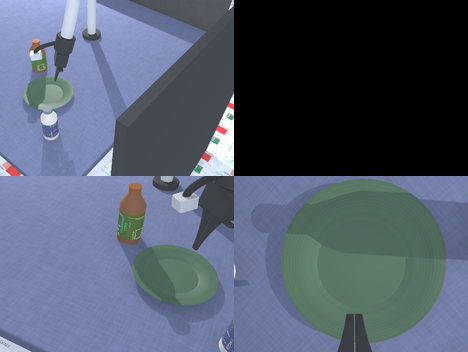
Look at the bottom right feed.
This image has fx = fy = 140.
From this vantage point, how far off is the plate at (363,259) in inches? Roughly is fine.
7
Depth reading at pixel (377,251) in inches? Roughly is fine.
7
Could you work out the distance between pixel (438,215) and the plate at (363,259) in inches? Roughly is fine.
4
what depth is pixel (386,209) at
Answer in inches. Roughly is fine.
6
